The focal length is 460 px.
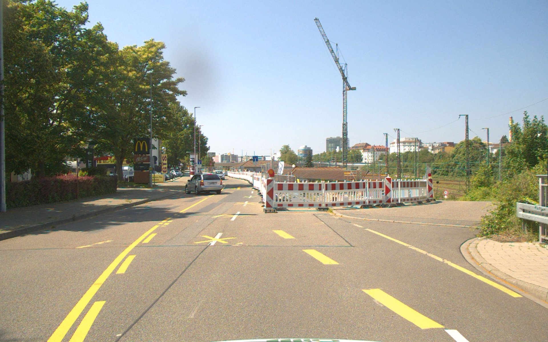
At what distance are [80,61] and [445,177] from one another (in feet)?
79.1

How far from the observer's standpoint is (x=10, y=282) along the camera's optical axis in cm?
637

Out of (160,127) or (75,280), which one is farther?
(160,127)

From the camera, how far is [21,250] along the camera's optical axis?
9.36 metres

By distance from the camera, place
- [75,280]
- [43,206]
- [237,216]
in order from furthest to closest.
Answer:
[43,206]
[237,216]
[75,280]

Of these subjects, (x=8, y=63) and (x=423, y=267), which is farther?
(x=8, y=63)

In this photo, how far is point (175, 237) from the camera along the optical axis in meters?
10.5

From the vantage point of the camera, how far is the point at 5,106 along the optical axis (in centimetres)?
1611

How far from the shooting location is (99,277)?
21.7ft

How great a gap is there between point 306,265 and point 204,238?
3751mm

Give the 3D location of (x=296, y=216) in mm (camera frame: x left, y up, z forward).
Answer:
(-616, -1524, 15391)

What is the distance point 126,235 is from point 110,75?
85.7 feet

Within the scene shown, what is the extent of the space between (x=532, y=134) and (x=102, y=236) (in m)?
26.5

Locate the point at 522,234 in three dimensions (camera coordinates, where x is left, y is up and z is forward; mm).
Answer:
(-5146, -1332, 9707)

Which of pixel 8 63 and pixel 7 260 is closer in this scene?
pixel 7 260

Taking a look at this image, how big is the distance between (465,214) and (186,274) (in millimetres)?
10871

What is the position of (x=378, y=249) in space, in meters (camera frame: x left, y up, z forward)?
(-1.90, -1.47, 8.75)

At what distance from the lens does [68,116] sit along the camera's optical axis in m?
29.2

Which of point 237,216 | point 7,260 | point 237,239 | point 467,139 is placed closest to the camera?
point 7,260

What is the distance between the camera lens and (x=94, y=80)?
3018 centimetres

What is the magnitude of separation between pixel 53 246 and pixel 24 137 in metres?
11.0

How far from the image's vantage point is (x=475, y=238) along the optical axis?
1006 centimetres

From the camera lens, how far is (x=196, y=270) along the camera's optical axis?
6957 millimetres
